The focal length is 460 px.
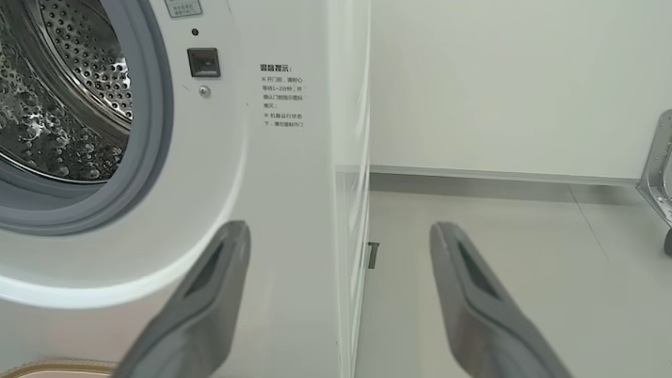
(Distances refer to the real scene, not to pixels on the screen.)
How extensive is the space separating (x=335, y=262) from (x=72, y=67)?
0.56 meters

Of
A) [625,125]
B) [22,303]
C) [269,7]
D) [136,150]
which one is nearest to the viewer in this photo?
[269,7]

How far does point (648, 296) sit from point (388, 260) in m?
0.42

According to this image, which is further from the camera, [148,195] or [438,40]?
[438,40]

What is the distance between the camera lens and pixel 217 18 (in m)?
0.29

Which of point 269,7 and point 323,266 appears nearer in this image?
point 269,7

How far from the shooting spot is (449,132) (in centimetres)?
93.4

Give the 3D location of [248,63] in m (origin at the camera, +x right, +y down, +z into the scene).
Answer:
(-0.057, -0.080, 0.291)

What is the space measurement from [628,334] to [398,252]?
1.204ft

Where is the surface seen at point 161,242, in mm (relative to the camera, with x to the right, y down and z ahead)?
(-153, 46, 397)

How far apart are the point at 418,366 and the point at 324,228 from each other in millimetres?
366

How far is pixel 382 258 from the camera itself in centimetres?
83.0

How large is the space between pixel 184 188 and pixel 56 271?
17.9 centimetres

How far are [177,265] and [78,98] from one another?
1.484 feet

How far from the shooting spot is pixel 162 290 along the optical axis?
0.40 meters

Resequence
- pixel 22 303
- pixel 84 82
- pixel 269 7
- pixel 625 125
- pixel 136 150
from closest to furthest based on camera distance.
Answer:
pixel 269 7
pixel 136 150
pixel 22 303
pixel 84 82
pixel 625 125

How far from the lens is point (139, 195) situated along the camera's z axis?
14.80 inches

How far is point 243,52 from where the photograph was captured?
0.946ft

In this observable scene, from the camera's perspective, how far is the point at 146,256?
0.41 metres

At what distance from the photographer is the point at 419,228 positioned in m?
0.91

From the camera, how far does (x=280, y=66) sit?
0.29 metres

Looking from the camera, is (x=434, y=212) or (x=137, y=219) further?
(x=434, y=212)

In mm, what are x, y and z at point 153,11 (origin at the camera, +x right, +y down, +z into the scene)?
(-120, -116, 298)
